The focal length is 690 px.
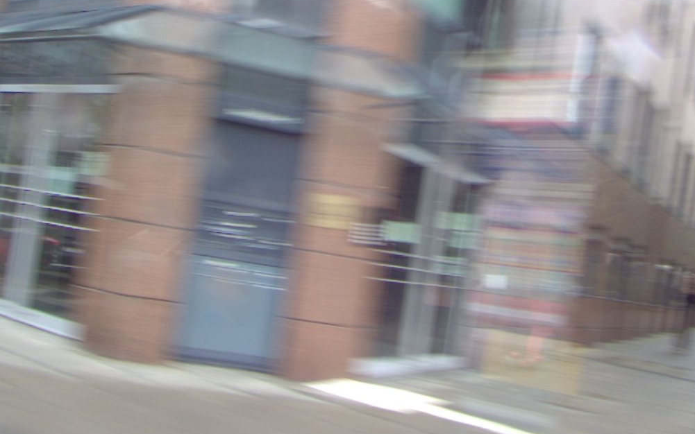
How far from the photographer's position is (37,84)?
7.85 metres

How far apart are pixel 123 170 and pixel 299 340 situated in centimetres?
225

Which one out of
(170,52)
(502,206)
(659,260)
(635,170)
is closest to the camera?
(170,52)

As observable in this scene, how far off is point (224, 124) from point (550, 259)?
15.5ft

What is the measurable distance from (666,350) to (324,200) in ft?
40.9

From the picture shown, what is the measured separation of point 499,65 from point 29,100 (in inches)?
259

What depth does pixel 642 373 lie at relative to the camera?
37.2 ft

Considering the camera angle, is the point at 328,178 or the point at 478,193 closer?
the point at 328,178

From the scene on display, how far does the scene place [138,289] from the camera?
6.45 meters

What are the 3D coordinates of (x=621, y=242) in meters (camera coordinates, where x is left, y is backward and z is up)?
(-6.22, -15.10, -0.55)

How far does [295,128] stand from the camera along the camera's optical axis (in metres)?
6.72

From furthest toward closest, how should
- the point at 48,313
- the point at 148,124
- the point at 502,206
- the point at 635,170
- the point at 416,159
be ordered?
the point at 635,170, the point at 502,206, the point at 48,313, the point at 416,159, the point at 148,124

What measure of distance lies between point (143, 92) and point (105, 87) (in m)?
0.80

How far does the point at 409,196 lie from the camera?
16420mm

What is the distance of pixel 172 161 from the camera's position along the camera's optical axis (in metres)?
6.52

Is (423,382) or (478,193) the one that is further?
(478,193)

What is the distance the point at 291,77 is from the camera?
6.23m

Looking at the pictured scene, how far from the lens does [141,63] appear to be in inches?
260

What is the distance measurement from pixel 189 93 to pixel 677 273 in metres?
18.6

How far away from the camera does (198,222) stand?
6.69 meters

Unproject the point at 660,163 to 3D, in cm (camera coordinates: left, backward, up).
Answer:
(-794, -1692, 130)

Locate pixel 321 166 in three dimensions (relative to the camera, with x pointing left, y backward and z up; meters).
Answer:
(0.25, -6.76, 0.47)

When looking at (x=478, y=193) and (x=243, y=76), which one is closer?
(x=243, y=76)
